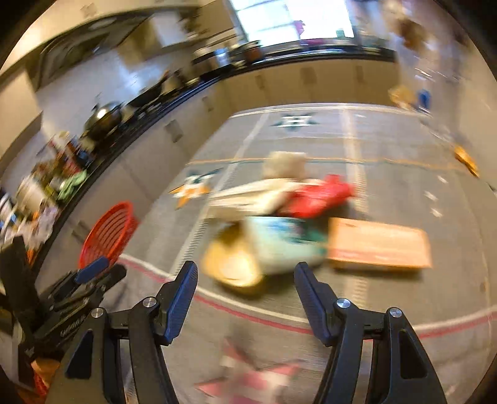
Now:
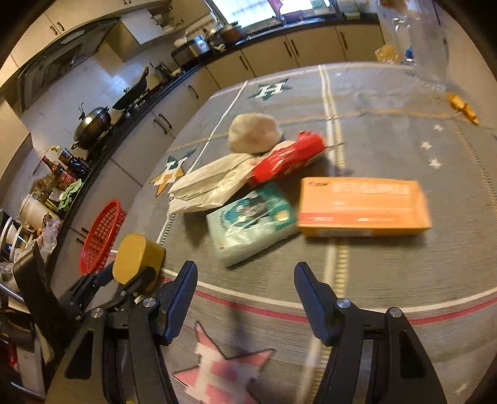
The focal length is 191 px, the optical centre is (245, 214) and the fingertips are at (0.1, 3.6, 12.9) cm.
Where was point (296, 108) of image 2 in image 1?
[322, 146]
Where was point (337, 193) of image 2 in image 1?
[362, 235]
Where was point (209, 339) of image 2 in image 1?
[239, 353]
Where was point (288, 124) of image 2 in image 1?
[314, 161]
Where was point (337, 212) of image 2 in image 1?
[360, 250]
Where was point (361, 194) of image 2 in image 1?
[380, 237]
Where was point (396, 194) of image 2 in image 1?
[406, 239]
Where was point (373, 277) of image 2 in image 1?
[382, 303]
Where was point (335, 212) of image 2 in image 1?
[359, 249]
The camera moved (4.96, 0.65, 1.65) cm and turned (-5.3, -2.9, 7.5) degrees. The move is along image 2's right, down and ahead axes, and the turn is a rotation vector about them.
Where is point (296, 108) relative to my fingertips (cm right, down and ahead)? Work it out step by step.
Same point in image 1: (322, 146)
Lens distortion: large, but it has little effect on this depth
Without the rotation = (322, 146) rotated by (5.3, 2.9, -7.5) degrees = (326, 113)
Parallax in x = 326 − 296 = 30 px
Pixels from centre = 326 − 245 = 81 px
Depth = (focal length × move right − pixels from centre × move ahead) / parallax = (191 × 4.96 − 81 × 1.65) / 30 = (947.36 − 133.65) / 30 = 813.71 / 30 = 27.1 cm
Right of the camera ≈ 8.4 cm
Down from the camera ≈ -17.5 cm
From the fingertips = (right, down, depth) − fingertips = (8.4, -17.5, 27.1) − (0.1, 3.6, 12.9) = (8.3, -21.1, 14.2) cm
Is that point where the fingertips would close? no
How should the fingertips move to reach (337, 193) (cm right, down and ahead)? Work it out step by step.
Same point in image 1: (362, 235)
Lens distortion: too large to triangulate
Depth by eye ≈ 13.5 cm
Right of the camera ≈ 7.2 cm
Down from the camera ≈ -1.6 cm
From the fingertips = (right, down, depth) − fingertips = (7.2, -1.6, 13.5) − (0.1, 3.6, 12.9) = (7.1, -5.2, 0.6) cm
Is that point where the fingertips would close? no
